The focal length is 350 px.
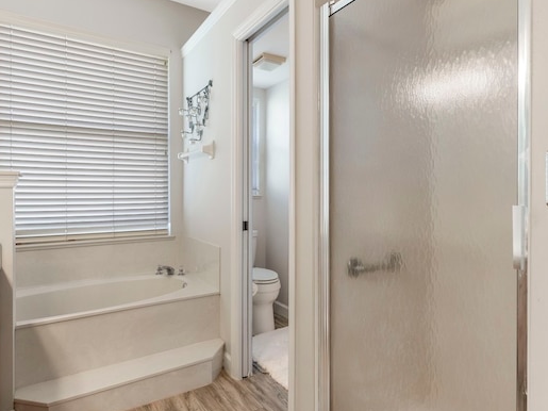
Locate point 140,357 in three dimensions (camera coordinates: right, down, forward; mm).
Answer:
(-854, 972, 2303)

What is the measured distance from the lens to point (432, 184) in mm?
1086

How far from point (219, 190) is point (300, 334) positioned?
48.0 inches

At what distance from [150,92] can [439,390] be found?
10.00 feet

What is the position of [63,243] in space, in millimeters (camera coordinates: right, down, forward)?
(-1654, 294, 2800)

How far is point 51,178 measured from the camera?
2.77m

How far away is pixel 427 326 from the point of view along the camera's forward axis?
1120 mm

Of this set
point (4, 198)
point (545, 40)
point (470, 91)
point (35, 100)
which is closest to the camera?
point (545, 40)

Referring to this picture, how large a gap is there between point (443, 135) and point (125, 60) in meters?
2.84

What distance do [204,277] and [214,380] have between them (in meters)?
0.75

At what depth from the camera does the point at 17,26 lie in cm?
257

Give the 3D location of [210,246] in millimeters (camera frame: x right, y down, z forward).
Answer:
(-487, 310, 2701)

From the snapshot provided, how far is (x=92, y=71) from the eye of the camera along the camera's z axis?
2865 mm

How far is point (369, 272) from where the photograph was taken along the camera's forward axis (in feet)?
4.45

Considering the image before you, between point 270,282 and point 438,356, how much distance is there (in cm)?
193

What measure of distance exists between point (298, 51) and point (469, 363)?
1422mm

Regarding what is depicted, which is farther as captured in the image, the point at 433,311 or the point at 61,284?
the point at 61,284

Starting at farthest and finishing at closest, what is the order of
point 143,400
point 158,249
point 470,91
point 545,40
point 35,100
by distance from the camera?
1. point 158,249
2. point 35,100
3. point 143,400
4. point 470,91
5. point 545,40

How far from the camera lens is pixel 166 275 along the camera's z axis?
3.00 metres

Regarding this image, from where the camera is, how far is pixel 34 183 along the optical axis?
8.88 feet

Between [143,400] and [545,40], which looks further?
[143,400]

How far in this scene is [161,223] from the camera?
322cm

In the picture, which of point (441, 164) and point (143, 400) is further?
point (143, 400)
